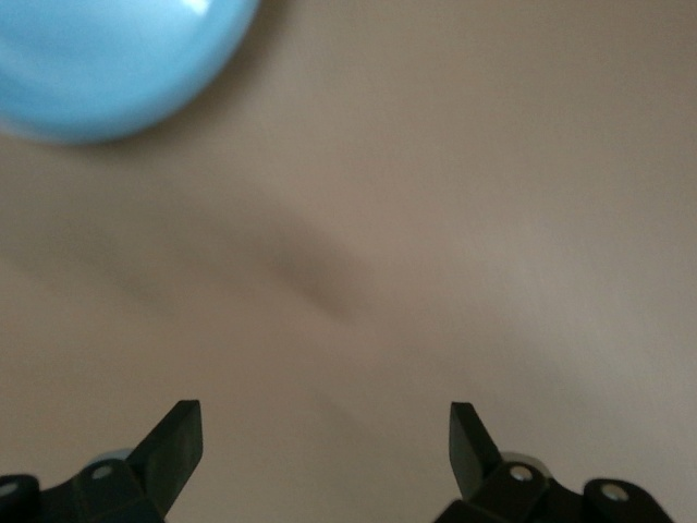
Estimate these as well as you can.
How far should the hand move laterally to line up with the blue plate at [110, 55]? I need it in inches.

4.2 inches to the left

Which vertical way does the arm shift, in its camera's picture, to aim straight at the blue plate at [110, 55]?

Up

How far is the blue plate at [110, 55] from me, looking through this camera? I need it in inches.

8.0 inches

